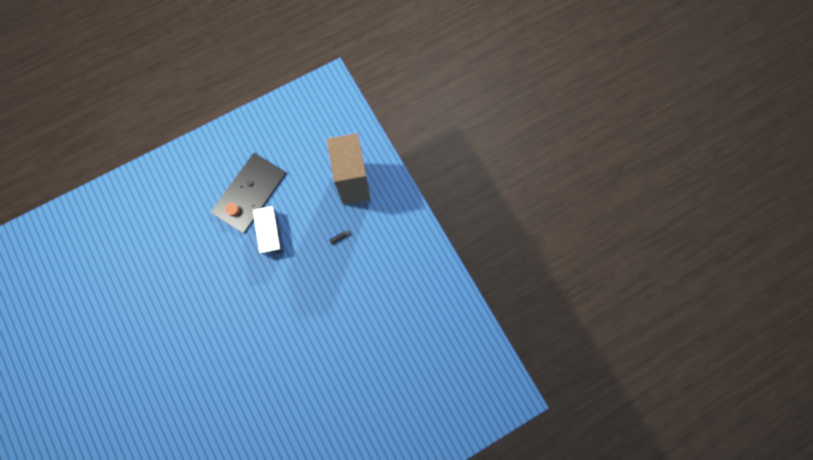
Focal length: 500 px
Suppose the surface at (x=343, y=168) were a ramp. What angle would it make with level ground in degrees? approx. 0 deg
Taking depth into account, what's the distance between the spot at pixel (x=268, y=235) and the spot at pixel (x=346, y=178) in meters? approx. 0.250 metres
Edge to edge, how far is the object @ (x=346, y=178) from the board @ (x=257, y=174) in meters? approx. 0.123 metres
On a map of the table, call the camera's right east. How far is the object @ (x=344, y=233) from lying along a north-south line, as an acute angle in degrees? approx. 55 deg
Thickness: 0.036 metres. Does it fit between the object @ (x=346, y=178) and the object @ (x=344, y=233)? yes
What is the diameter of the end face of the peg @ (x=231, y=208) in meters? approx. 0.028 metres
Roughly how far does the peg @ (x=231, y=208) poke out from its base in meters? approx. 0.020 metres
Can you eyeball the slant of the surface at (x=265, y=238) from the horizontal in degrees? approx. 0 deg
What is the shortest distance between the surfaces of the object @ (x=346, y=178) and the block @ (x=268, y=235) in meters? approx. 0.159 metres
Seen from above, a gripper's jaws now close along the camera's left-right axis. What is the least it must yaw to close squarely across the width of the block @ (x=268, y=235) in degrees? approx. 16 deg
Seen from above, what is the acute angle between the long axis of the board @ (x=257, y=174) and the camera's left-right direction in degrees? approx. 58 deg
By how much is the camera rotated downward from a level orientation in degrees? approx. 78 deg
